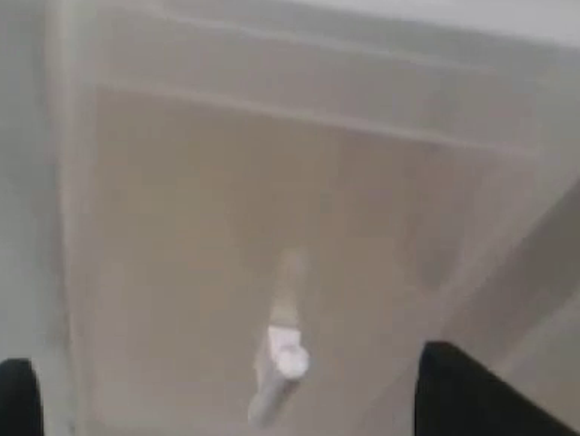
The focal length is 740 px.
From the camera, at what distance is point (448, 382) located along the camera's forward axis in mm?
107

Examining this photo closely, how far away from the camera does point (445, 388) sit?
10.6 cm

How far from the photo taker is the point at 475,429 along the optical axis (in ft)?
0.314

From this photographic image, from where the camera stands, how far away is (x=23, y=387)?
0.334ft
